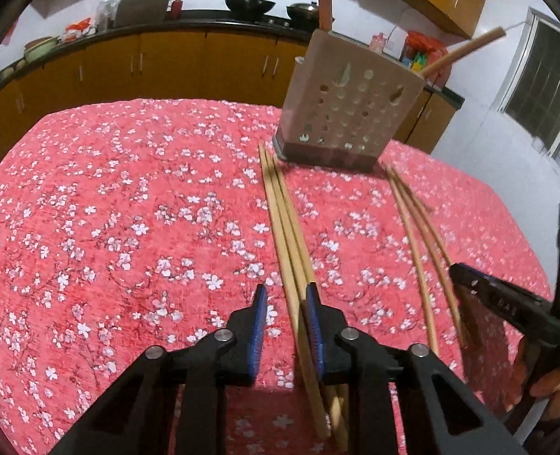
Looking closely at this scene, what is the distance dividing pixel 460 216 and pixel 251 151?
0.333 metres

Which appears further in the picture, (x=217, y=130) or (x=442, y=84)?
(x=442, y=84)

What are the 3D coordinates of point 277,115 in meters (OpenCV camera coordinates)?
(-0.005, -0.169, 0.320)

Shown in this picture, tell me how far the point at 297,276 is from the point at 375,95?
0.622 feet

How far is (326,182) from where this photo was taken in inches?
9.37

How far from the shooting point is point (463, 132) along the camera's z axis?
4.367 feet

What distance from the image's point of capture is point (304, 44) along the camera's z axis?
0.970m

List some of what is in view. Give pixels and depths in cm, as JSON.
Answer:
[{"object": "beige perforated utensil holder", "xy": [347, 113], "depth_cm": 20.7}, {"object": "red floral tablecloth", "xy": [119, 214], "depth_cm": 14.9}]

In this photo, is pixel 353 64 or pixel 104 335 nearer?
pixel 104 335

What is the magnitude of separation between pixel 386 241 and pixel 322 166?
4.46 inches

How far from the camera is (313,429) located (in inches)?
3.55

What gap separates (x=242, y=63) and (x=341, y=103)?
116.1cm

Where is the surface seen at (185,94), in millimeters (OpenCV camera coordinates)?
(-545, -768, 1090)

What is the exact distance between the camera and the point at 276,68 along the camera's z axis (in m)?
1.078

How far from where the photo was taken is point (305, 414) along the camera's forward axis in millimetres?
96

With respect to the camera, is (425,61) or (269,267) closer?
(269,267)

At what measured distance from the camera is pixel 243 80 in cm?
110.5

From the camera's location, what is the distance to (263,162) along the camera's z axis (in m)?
0.230
